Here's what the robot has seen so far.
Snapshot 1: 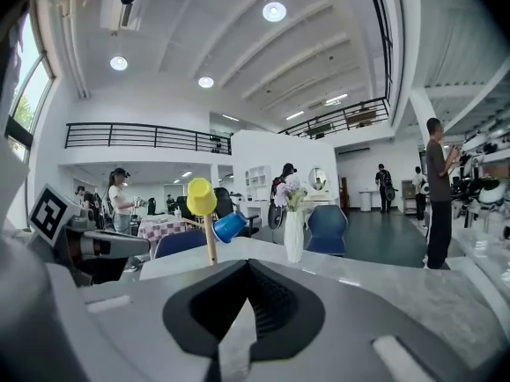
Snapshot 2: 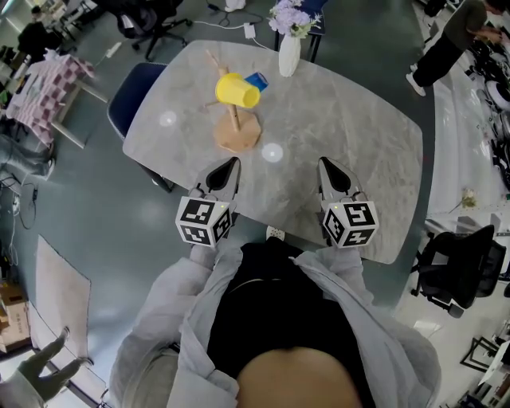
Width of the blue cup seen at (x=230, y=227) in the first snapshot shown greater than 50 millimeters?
Yep
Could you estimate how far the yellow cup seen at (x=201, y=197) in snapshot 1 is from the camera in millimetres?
260 millimeters
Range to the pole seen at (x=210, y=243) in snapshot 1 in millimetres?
348 millimeters
